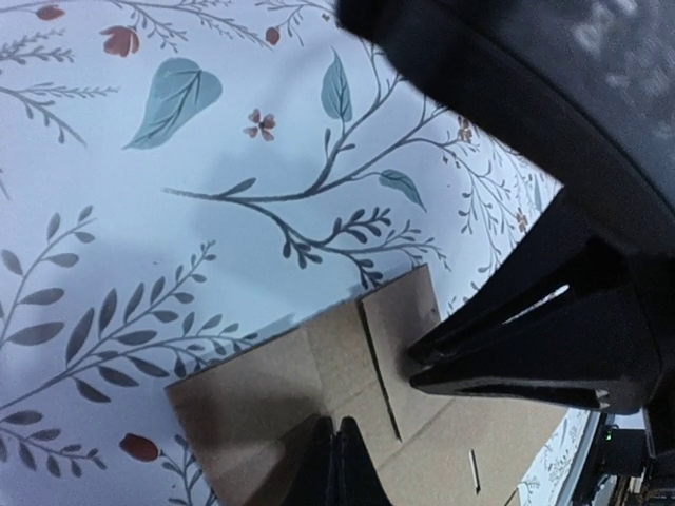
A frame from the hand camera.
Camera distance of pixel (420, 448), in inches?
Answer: That's 4.8 inches.
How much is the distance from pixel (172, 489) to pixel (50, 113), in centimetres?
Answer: Best guess: 9.6 centimetres.
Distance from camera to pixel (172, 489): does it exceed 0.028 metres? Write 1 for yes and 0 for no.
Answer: 1
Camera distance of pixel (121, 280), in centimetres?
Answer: Close to 7.2 centimetres.
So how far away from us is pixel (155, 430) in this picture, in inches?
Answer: Somewhere near 2.8 inches.
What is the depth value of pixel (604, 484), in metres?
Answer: Somewhere near 0.339 metres.
